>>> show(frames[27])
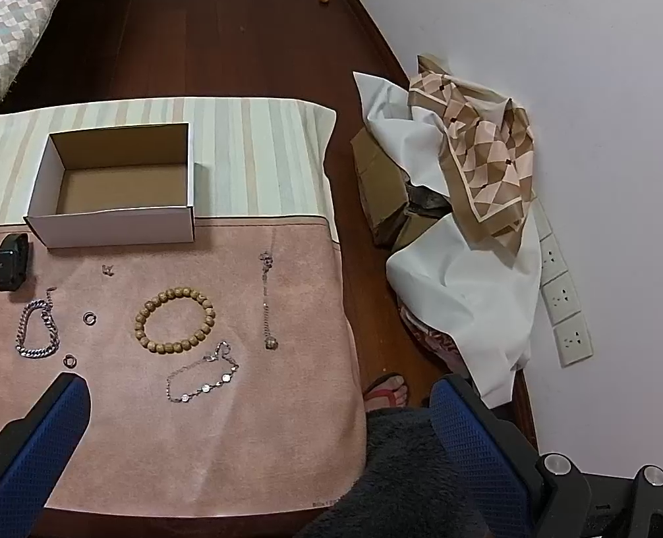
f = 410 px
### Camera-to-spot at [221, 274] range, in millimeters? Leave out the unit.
428

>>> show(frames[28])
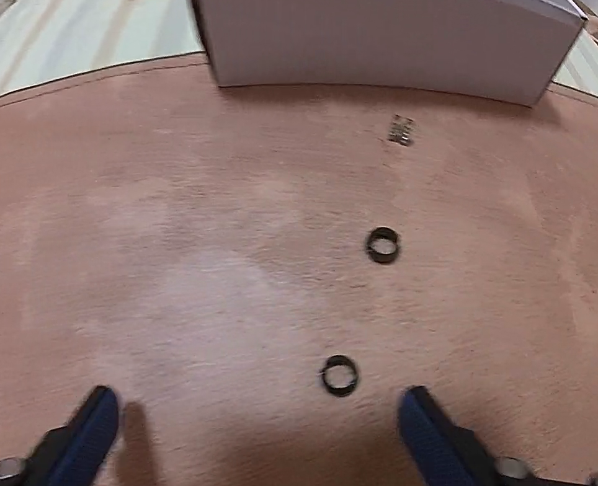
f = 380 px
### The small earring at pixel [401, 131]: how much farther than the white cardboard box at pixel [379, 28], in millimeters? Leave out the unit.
22

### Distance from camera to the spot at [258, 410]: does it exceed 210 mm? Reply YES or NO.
NO

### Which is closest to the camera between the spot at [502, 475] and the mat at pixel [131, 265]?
spot at [502, 475]

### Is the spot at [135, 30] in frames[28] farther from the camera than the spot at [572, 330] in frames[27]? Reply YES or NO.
NO

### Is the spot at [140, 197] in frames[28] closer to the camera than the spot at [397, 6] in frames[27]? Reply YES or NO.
YES

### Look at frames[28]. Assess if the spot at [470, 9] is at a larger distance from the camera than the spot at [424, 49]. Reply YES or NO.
NO

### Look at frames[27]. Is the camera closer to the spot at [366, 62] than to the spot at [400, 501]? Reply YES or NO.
NO

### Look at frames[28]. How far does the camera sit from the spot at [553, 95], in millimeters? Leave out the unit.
193

